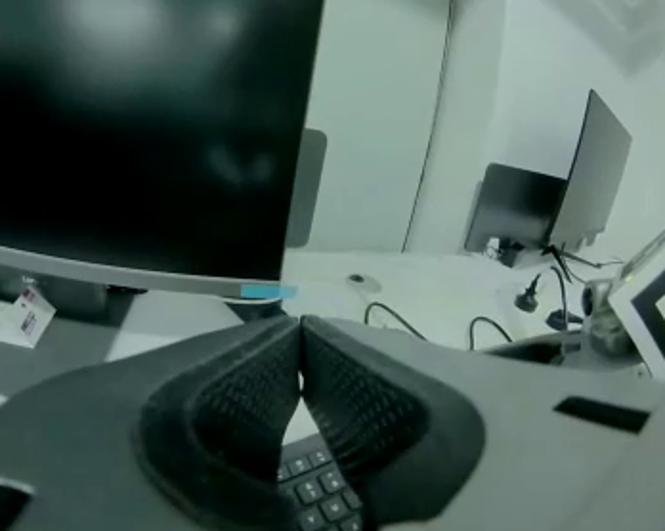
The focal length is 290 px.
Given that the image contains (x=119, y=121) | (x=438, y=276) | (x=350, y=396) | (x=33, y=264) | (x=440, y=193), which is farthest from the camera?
(x=440, y=193)

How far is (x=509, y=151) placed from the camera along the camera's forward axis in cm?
70.2

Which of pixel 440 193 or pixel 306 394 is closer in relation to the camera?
pixel 306 394

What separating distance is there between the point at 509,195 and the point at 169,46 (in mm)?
797

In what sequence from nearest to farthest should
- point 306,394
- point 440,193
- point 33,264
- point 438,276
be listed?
point 306,394 < point 33,264 < point 438,276 < point 440,193

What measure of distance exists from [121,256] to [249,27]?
20.0cm

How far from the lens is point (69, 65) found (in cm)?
11.7

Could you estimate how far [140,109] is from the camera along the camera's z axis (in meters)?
0.15

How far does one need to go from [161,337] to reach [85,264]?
15.0cm

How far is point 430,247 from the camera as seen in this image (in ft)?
2.94

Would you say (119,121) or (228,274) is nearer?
(119,121)

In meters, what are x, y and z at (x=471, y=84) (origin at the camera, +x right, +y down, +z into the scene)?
(0.407, -0.474, 0.672)

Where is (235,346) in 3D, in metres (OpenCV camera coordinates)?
(-0.028, 0.025, 0.086)

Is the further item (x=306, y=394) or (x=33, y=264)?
(x=33, y=264)

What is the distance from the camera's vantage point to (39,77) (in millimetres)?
111

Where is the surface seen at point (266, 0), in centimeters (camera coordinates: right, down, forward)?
(-4.2, -18.2, 14.2)

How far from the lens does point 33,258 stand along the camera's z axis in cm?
16.8

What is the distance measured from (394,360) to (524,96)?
0.93 m

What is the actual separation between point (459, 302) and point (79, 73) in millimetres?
615

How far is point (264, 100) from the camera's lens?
176 millimetres

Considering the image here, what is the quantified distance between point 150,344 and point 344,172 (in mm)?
667

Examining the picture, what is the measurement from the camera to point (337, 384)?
98mm

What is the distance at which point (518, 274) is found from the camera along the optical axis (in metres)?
0.71
